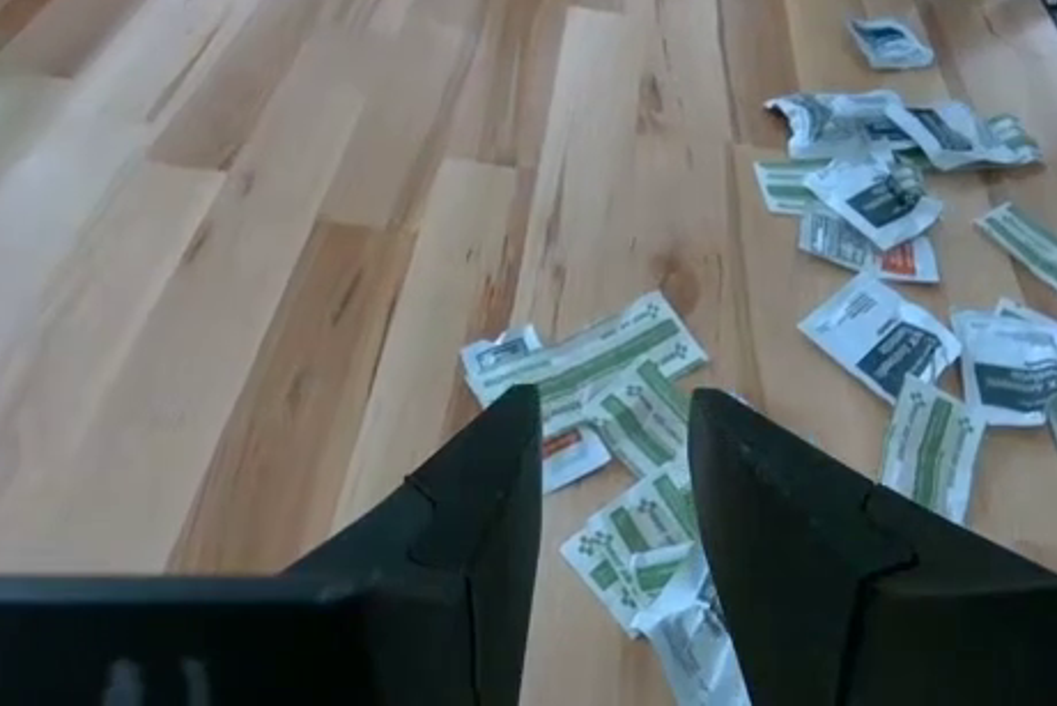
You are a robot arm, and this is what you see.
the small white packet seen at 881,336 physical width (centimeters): 4.9
